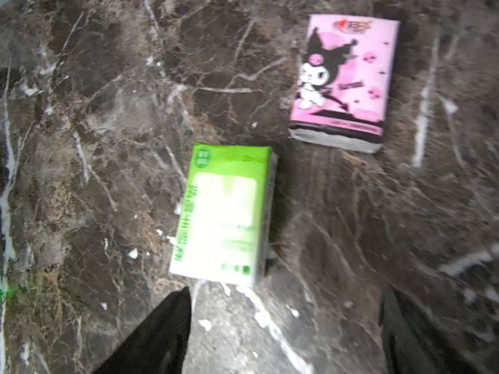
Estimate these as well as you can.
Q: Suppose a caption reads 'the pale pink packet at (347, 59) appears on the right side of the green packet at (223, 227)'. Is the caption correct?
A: yes
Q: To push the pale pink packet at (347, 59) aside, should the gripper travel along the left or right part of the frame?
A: right
